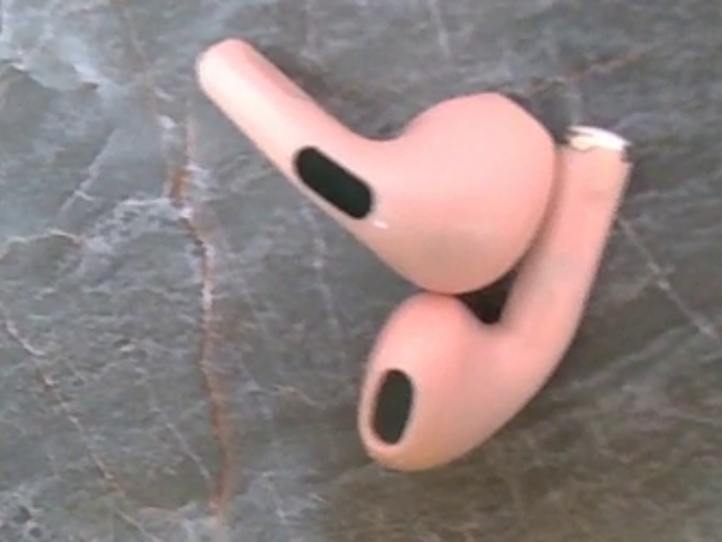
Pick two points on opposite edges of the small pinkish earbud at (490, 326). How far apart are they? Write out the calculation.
Actual size ≈ 3.0 cm
Endpoints: (368, 451), (623, 192)
Size in the image = √((623 - 368)² + (451 - 192)²) = 363 px
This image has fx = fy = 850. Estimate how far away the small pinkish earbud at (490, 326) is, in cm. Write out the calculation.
Distance = focal length · actual size / size in the image = 850 · 3.0 / 363 = 7.0 cm
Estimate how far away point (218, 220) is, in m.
0.085
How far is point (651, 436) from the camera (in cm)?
7.8
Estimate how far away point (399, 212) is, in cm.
6.5
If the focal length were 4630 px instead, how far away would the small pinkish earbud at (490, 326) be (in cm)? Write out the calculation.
Distance = focal length · actual size / size in the image = 4630 · 3.0 / 363 = 38.3 cm
